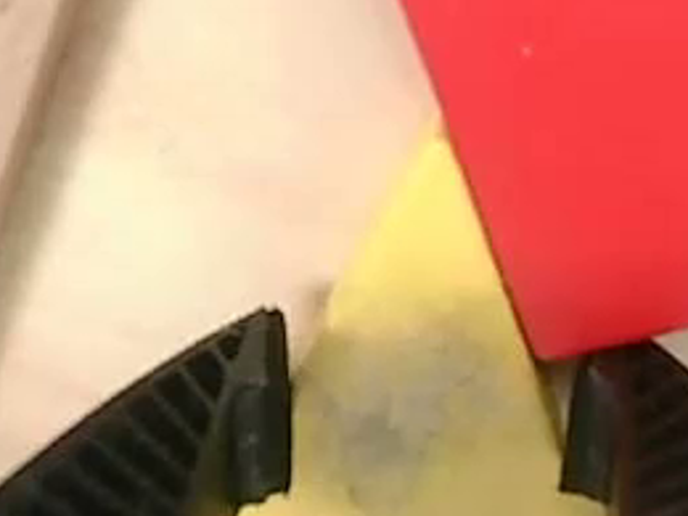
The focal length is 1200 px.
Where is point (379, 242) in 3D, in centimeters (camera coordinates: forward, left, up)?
(12.3, -0.4, 0.2)

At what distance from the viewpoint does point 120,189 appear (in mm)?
127

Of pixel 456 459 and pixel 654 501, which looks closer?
pixel 654 501

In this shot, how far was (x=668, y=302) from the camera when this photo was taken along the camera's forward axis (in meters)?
0.12

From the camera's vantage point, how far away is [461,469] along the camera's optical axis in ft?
0.46

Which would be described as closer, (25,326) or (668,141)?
(668,141)

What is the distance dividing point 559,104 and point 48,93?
5.1cm

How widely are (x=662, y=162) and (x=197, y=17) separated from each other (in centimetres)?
4.6

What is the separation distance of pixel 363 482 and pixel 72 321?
3.8 cm

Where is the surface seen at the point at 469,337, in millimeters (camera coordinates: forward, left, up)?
(128, -13, -8)

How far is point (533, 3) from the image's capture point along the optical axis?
0.342ft

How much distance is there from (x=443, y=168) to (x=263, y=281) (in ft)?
0.09

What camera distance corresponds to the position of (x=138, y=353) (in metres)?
0.14

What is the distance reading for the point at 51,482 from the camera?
10.1 centimetres

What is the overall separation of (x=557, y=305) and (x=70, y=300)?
54mm

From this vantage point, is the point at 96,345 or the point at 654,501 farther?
the point at 96,345

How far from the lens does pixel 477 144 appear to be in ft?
0.37

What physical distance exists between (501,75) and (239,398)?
0.128 feet

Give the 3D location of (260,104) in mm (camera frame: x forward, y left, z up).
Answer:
(119, 8, 15)

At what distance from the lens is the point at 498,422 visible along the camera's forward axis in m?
0.13

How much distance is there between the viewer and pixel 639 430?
10.8 cm
